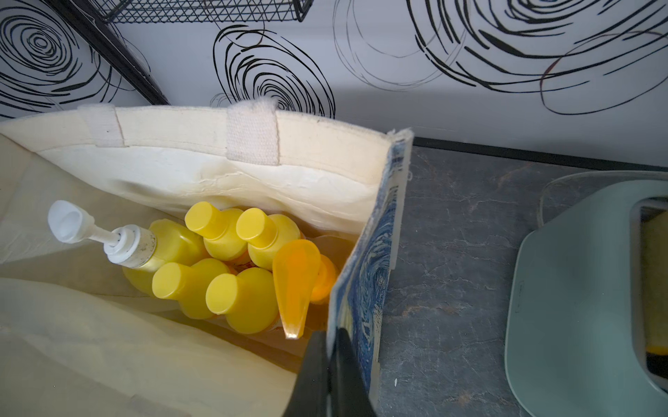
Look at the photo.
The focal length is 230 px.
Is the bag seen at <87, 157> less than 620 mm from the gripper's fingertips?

yes

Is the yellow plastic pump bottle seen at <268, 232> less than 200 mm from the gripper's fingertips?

yes

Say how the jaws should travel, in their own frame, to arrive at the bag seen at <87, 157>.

left by 235 mm / up by 28 mm / forward by 158 mm

